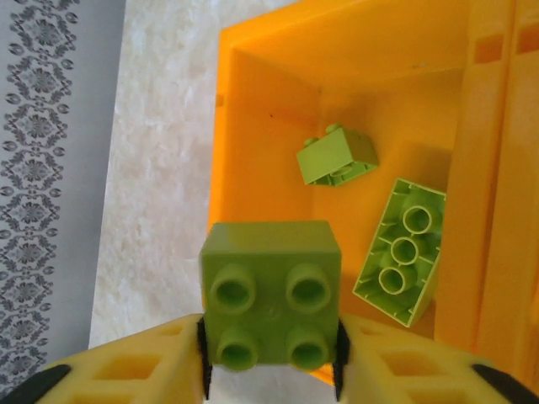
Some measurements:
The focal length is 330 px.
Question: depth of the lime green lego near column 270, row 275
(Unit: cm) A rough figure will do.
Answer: approximately 8 cm

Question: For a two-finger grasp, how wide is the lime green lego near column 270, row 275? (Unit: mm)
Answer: approximately 31 mm

